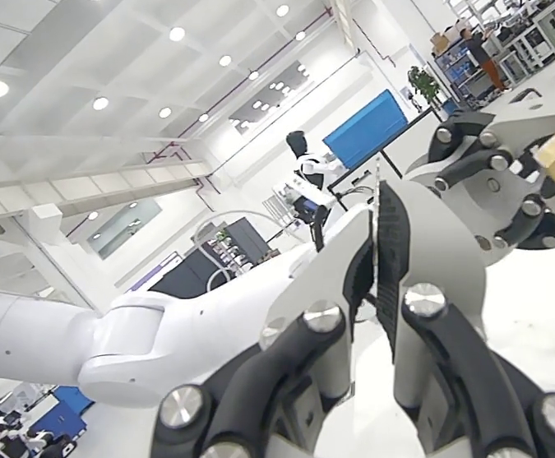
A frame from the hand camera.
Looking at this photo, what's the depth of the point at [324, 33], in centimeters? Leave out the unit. 632.7
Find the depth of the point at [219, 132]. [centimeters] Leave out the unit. 691.6
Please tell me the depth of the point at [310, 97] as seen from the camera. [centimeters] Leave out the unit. 640.5
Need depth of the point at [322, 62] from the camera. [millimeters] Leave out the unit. 6373
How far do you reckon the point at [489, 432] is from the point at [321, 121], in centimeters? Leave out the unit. 661.4
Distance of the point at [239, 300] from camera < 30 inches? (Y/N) Y
